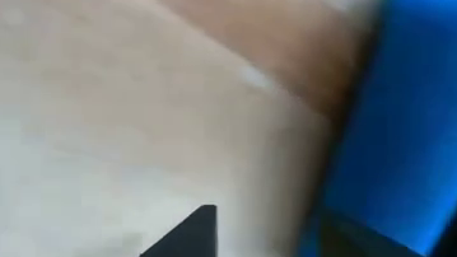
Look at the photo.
In order to align with the bandage seen at (443,139), should the arm translate left or right? Format: JSON
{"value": "right"}
